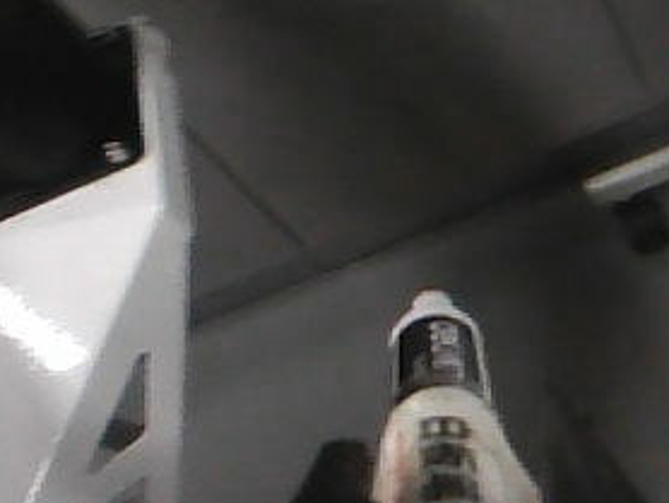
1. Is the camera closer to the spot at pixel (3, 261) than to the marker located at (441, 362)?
no
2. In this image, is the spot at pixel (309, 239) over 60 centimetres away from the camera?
yes
